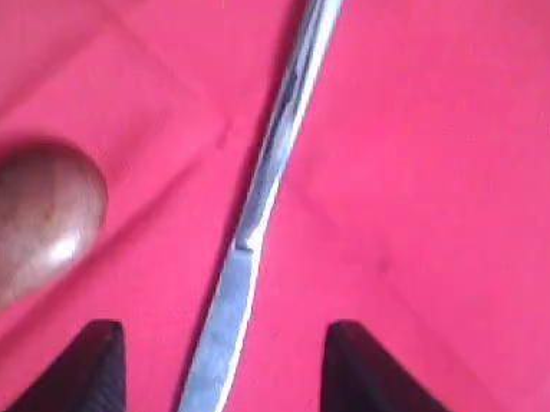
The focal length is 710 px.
The approach-axis offset between the TCP and the knife at column 216, row 358 is 4.4 inches.
From where the picture was taken, the spoon is about 8.4 inches away.
Relative to my fingers, the spoon is on my left.
